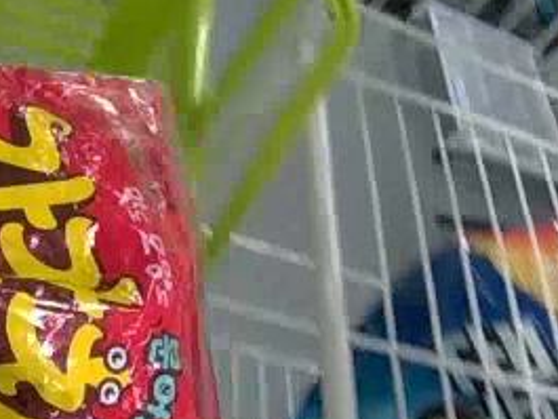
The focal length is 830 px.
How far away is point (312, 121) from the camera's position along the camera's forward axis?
39.9 cm

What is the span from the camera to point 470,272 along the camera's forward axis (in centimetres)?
46.7

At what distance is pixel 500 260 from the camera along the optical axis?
0.469 metres

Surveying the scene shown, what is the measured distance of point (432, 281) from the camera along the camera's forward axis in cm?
47.4

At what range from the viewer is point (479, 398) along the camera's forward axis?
443 mm

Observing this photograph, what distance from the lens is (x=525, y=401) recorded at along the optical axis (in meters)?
0.430
